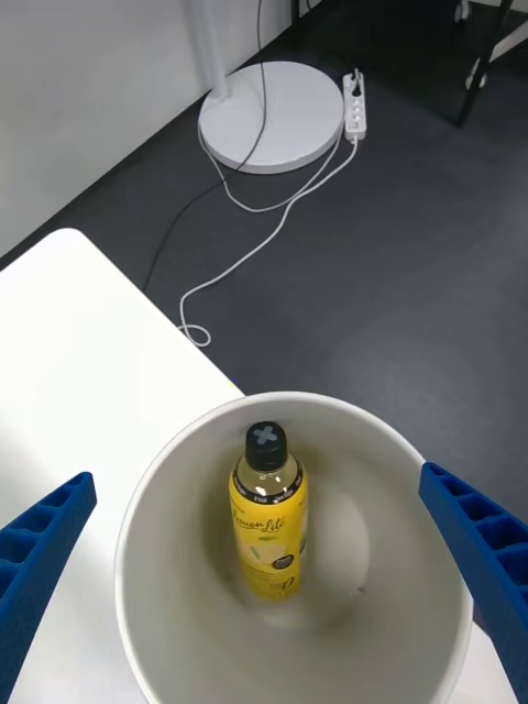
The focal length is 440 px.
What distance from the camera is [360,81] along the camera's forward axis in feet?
5.552

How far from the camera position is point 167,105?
5.629ft

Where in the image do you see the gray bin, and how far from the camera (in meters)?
(198, 615), 0.340 meters

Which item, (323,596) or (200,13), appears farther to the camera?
(200,13)

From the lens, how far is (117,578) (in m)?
0.260

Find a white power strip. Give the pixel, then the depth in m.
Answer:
(356, 106), 1.648 m

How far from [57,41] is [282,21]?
105.2cm

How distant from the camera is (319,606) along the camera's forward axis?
1.327ft

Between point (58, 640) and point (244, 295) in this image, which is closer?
point (58, 640)

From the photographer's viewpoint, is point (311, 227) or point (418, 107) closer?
point (311, 227)

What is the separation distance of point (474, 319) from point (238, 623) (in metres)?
1.184

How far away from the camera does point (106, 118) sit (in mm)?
1557

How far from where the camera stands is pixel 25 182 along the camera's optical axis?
1486 mm

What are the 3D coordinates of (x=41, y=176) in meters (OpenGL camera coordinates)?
(-0.772, 0.635, -1.516)

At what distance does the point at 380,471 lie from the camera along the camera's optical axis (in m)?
0.320

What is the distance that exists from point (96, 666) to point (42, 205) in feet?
5.178

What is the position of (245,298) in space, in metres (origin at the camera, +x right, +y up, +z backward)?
(-0.045, 0.187, -1.424)

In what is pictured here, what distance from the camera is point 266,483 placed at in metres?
0.294

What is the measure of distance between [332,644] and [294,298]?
1.130m
